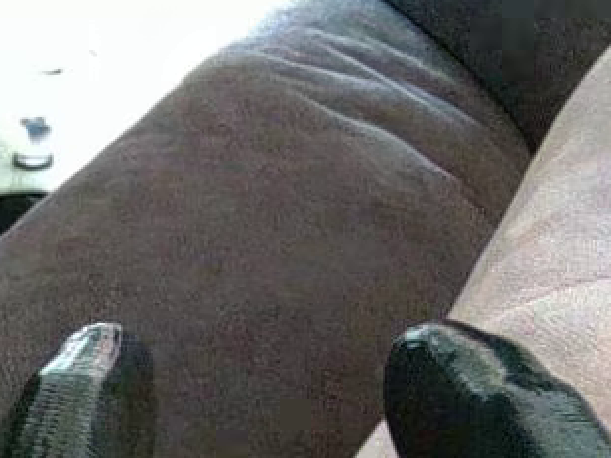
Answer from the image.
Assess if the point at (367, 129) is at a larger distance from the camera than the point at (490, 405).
yes
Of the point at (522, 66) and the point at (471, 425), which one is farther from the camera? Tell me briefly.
The point at (522, 66) is the more distant one.
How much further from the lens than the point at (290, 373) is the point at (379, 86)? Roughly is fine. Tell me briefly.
Roughly 194mm farther from the camera.
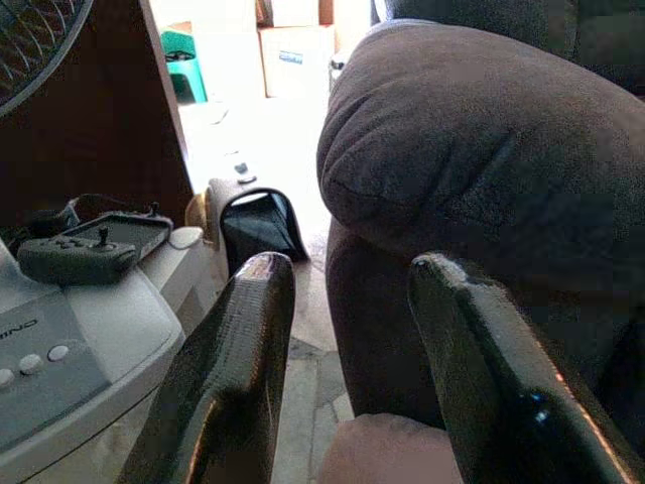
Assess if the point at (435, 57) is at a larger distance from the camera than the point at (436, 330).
yes
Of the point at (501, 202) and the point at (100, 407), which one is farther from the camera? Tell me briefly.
The point at (100, 407) is the more distant one.
